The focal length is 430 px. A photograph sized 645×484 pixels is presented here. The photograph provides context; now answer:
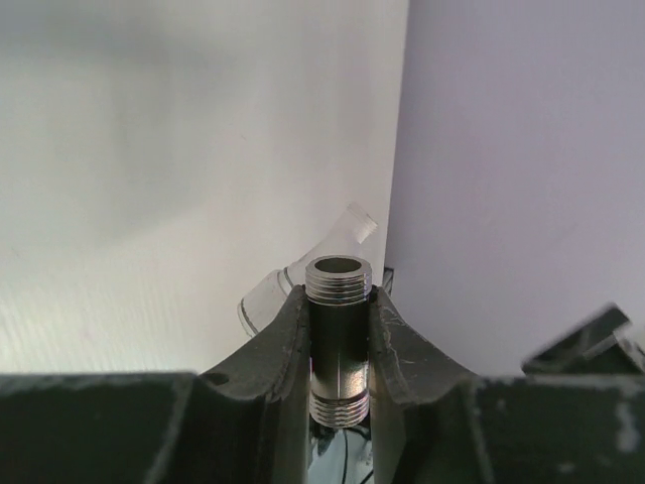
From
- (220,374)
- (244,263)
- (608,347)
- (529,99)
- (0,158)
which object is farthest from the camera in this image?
(529,99)

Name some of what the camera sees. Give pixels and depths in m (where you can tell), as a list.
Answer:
- tap [266,296]
- grey metal threaded fitting [338,322]: 0.108 m

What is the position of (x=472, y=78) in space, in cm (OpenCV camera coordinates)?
(23.5, -25.7, 66.6)

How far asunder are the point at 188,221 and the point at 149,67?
9.0cm

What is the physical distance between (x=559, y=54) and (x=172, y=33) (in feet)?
1.935

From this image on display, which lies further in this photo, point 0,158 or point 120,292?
point 120,292

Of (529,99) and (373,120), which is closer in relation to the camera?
(373,120)

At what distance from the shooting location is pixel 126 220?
0.745ft

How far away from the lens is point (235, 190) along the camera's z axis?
311 millimetres

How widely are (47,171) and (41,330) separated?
0.227 feet

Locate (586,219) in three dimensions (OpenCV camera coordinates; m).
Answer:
(0.427, -0.037, 0.675)

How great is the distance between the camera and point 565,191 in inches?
26.43

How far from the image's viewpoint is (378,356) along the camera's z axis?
0.087 meters

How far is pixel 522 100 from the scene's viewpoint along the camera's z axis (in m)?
0.649

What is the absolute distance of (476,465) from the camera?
30mm

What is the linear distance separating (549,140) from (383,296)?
25.40 inches

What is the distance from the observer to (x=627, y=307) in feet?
2.288

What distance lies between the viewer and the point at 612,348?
1.197 ft
